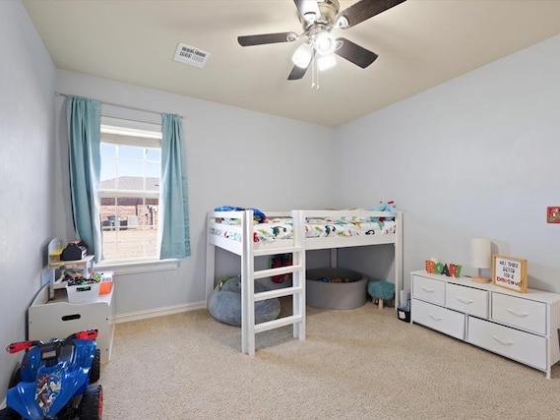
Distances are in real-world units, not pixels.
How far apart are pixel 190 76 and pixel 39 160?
57.9 inches

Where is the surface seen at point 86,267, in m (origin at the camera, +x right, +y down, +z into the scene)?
(-1.66, 0.49, 2.30)

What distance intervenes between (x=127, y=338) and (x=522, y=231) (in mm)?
3465

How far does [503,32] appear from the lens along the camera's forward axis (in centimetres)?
209

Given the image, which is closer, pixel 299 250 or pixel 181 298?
pixel 299 250

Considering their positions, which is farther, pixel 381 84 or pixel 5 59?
pixel 381 84

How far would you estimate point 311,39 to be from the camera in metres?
1.75

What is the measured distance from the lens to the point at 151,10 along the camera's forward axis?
1795mm

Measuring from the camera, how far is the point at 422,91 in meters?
3.08

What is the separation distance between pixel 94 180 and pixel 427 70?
329 cm

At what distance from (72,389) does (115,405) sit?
0.36 meters

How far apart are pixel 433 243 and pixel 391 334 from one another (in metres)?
1.09

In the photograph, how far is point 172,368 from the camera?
1.94 meters

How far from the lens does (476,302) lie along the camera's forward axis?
2.32 metres

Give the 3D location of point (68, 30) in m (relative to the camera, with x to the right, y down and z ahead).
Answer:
(-1.56, -1.32, 1.97)

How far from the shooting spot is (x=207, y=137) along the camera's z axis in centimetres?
323

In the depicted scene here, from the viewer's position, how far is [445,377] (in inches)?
75.0

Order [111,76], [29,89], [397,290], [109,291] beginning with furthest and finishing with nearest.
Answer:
[397,290] > [111,76] > [109,291] > [29,89]

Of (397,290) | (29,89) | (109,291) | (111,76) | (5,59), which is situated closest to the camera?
(5,59)

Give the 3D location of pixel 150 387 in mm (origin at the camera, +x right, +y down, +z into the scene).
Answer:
(-831, 1130, 1730)

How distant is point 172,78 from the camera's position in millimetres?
2681

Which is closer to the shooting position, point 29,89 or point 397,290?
point 29,89

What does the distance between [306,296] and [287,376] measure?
60.1 inches
